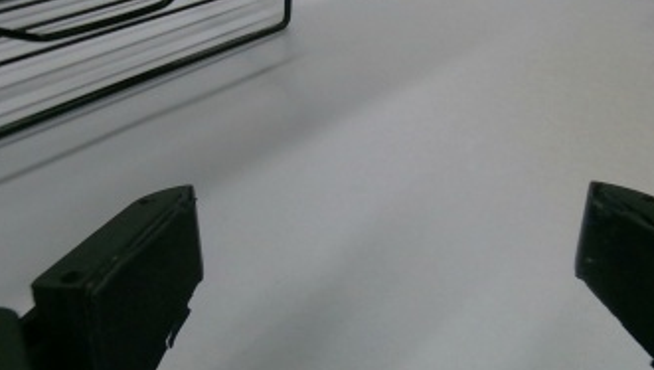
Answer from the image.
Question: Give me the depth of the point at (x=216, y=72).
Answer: 22.8 cm

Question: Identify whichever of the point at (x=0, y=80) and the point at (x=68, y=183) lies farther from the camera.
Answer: the point at (x=0, y=80)

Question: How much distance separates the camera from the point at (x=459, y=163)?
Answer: 20.3 cm

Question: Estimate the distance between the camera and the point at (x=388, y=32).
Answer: 26.2 cm

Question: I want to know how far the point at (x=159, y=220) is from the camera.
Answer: 7.7 cm

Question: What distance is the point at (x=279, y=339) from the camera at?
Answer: 15.0 cm

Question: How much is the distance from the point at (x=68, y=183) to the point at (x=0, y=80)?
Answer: 7.8 cm

